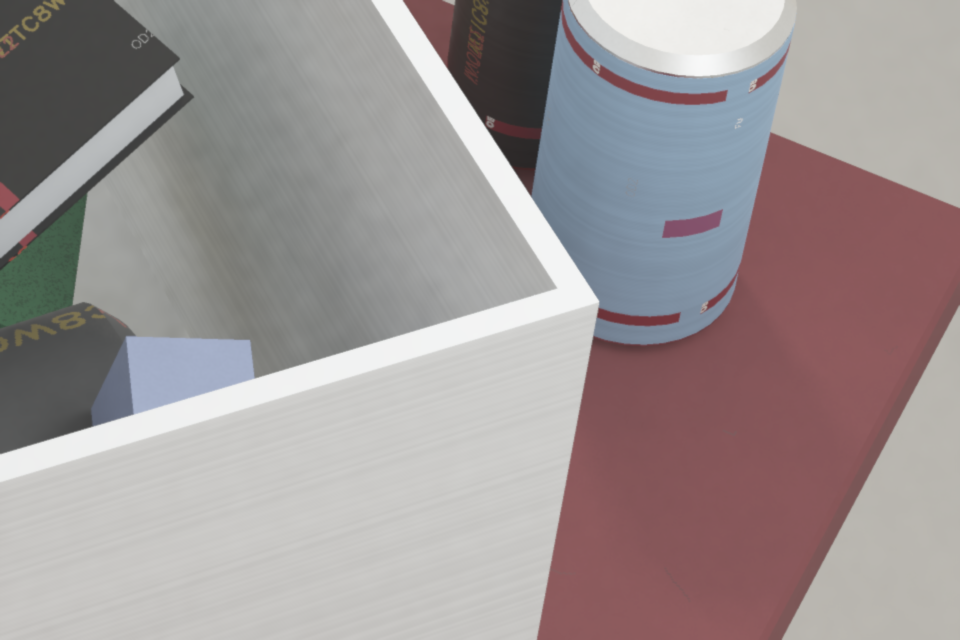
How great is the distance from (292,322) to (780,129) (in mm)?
1094

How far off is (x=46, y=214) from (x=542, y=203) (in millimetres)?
232

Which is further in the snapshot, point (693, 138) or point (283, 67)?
point (693, 138)

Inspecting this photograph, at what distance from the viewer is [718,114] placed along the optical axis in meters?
0.985

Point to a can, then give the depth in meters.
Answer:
[659,153], 0.994 meters

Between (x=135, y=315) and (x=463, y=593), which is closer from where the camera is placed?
(x=463, y=593)

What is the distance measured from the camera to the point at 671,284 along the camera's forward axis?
1.036m

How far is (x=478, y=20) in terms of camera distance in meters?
1.065

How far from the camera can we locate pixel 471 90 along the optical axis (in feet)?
3.562

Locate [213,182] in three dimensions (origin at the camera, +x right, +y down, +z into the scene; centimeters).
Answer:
(-7.5, -3.8, 97.9)

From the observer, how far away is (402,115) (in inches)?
32.73

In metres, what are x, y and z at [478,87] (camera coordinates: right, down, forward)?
(0.000, -0.072, 1.082)

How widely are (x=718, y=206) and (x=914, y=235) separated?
0.360 feet

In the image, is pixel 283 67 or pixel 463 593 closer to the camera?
pixel 463 593

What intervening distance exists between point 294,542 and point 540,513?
0.067 m

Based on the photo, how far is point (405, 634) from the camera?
0.835 metres

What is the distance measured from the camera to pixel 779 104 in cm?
202.8

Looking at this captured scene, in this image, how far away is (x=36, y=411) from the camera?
845mm
